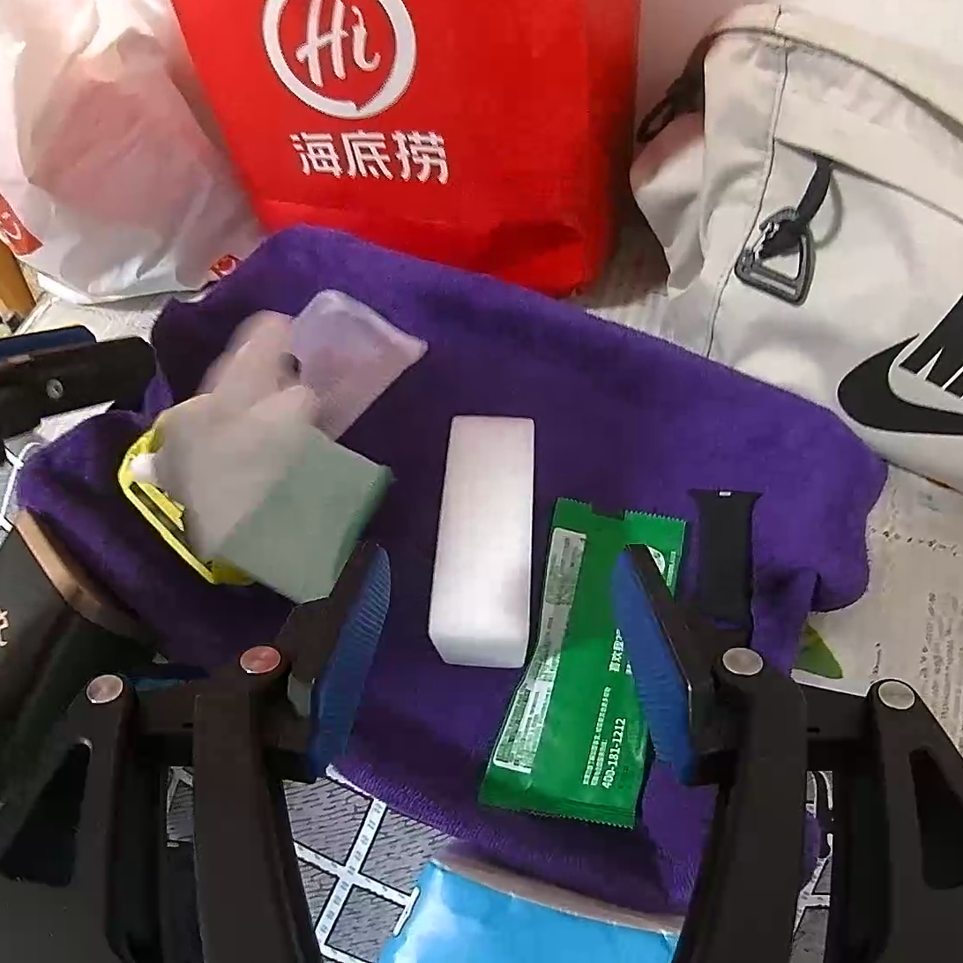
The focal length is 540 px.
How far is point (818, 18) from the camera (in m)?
0.15
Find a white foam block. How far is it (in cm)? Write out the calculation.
Position in the image: (481, 587)
Endpoints: (437, 539), (531, 544)
Size in the image = √((531 − 437)² + (544 − 539)²) = 94 px
True size ≈ 3.0 cm
Depth = focal length × true size ÷ size in the image = 540 × 3.0 ÷ 94 = 17.2 cm
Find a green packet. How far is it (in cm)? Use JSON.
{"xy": [570, 750], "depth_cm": 16.5}
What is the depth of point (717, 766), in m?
0.06
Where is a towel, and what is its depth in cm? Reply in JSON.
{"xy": [638, 420], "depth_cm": 24.3}
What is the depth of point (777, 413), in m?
0.21
